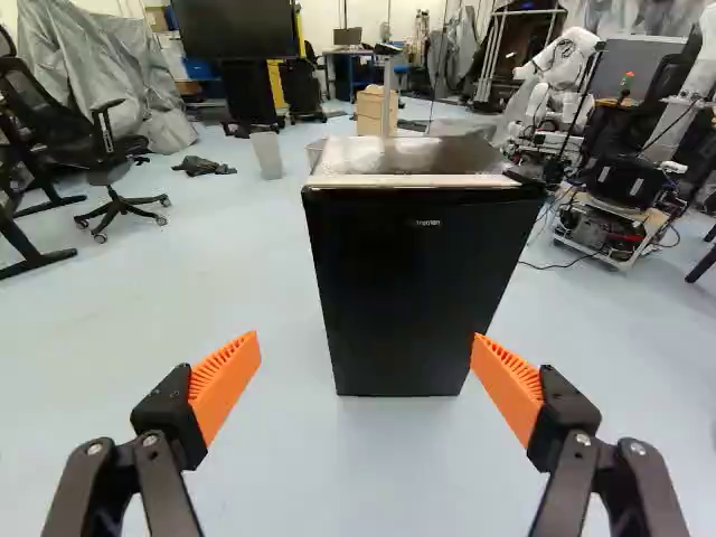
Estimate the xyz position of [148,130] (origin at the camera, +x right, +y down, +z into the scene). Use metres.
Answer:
(-2.796, -1.894, 3.235)

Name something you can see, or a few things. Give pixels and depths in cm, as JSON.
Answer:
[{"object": "floor", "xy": [267, 269], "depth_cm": 156.1}, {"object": "black fridge", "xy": [413, 280], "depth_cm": 62.5}, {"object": "wooden box", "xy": [374, 109], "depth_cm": 332.9}]

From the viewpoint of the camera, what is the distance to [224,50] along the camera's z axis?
3.17 metres

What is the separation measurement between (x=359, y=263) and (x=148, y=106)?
436.9 cm

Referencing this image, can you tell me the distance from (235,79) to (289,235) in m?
3.31

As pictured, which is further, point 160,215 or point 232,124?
point 232,124

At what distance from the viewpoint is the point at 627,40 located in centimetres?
225.9

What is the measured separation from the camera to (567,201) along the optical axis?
1.59 metres

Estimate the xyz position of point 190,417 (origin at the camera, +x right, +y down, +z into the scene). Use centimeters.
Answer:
(-7.8, 5.9, 11.3)

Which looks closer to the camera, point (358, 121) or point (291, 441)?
point (291, 441)

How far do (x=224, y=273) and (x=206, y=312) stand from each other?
0.30 m

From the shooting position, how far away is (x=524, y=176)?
51.9cm

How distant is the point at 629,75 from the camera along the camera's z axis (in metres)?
2.16

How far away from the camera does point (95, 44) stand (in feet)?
7.57

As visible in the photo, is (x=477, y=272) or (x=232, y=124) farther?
(x=232, y=124)

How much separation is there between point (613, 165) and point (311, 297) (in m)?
1.68

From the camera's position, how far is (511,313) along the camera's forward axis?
131.0 cm

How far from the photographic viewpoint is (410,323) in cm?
72.5
